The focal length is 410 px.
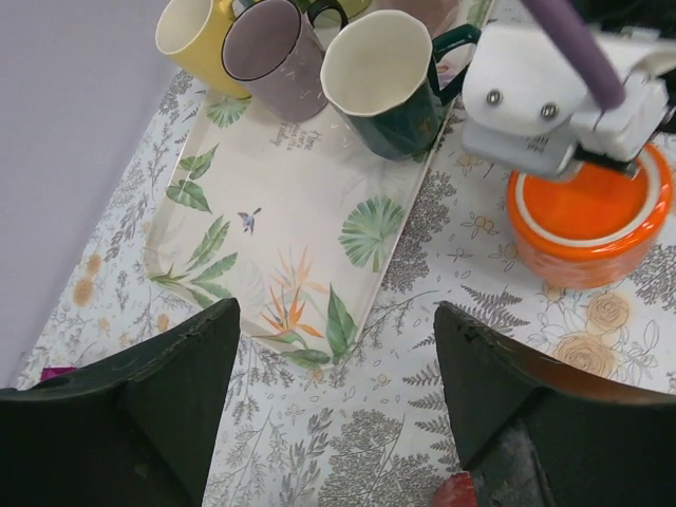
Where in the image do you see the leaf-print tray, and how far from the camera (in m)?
(284, 200), 0.442 m

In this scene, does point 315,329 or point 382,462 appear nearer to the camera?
point 382,462

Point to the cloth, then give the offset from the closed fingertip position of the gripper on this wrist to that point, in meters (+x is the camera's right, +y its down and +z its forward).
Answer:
[349, 444], offset (0.011, 0.148, 0.219)

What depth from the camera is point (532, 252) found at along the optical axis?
0.250m

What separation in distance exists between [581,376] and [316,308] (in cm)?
33.0

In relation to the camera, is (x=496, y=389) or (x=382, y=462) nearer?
(x=496, y=389)

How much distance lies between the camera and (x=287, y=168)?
448 mm

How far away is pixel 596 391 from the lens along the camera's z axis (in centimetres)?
7.0

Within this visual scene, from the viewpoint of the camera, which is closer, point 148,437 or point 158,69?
point 148,437

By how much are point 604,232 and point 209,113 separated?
1.497 feet

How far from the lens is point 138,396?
0.248 ft

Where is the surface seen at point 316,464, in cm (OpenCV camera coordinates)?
(-2.1, 19.0, 37.6)

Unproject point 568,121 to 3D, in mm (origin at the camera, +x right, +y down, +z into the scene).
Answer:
(71, -42, 127)

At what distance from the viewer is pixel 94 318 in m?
0.541

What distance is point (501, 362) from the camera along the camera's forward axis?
0.089m

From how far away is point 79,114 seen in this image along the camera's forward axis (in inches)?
20.15

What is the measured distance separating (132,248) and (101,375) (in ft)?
1.680

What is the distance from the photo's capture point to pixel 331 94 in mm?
309

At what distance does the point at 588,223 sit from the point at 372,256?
0.198m
